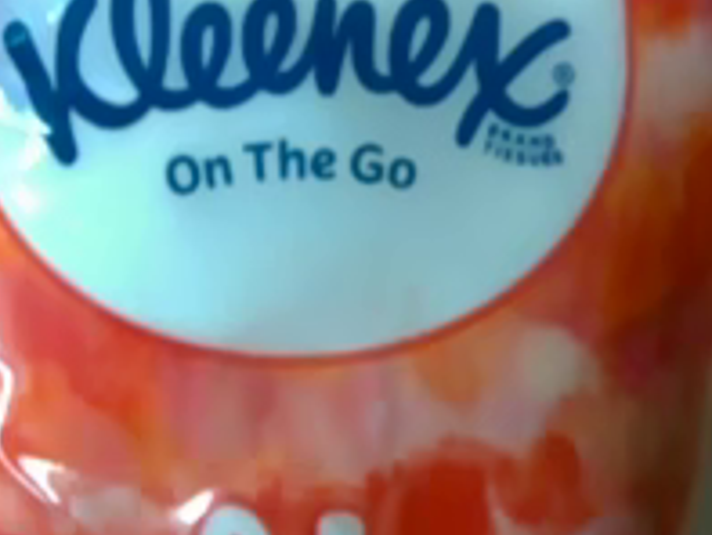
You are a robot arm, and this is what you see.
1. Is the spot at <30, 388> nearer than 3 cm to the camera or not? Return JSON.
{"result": false}
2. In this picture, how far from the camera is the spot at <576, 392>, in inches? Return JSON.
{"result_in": 2.6}
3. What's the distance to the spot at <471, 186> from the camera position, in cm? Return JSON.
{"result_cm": 6.4}
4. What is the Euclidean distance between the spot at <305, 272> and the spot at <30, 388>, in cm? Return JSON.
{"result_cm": 1.7}
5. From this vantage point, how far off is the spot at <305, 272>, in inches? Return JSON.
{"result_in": 2.5}
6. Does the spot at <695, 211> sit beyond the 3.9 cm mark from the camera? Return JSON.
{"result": true}
